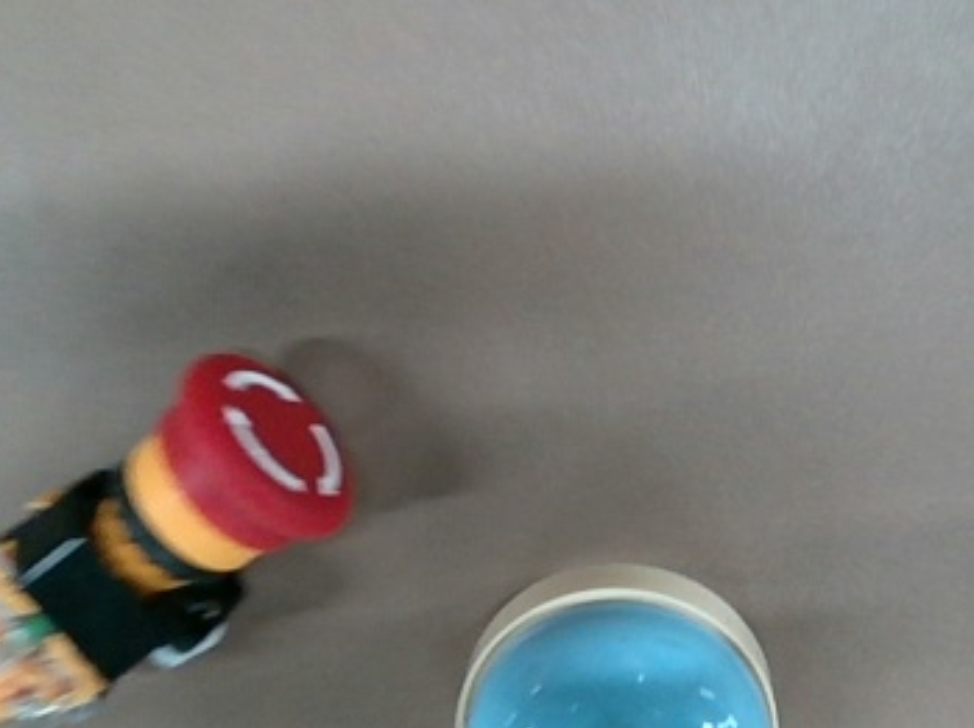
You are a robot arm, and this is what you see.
the red-capped push button - width (centimetres): 3.7
sensor-to-red-capped push button distance (centimetres): 18.5
